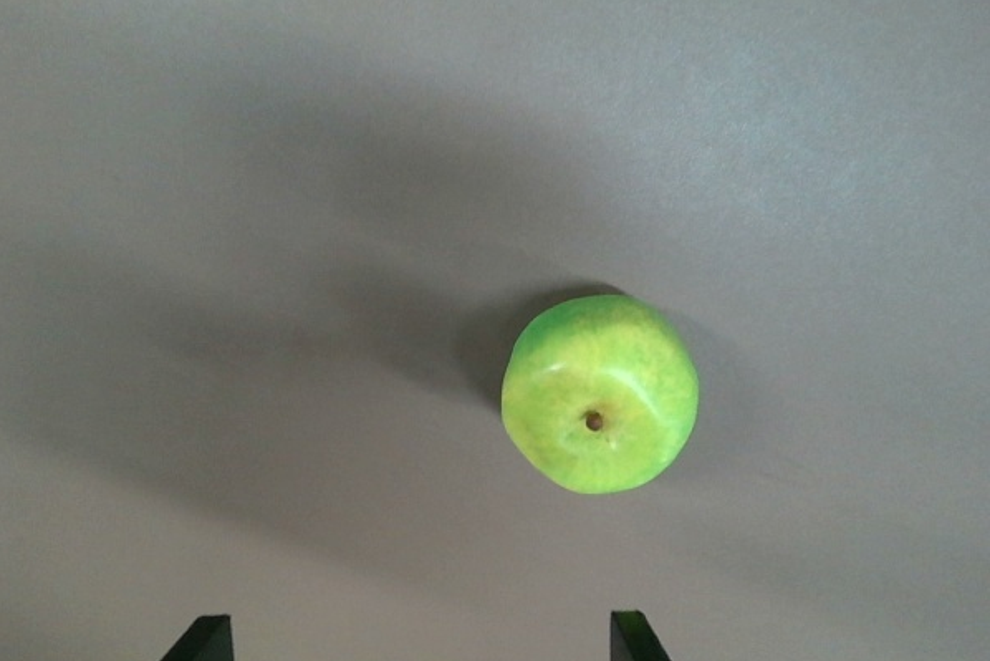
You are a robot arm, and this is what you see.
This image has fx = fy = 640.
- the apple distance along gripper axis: 7.4 centimetres
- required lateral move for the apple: right
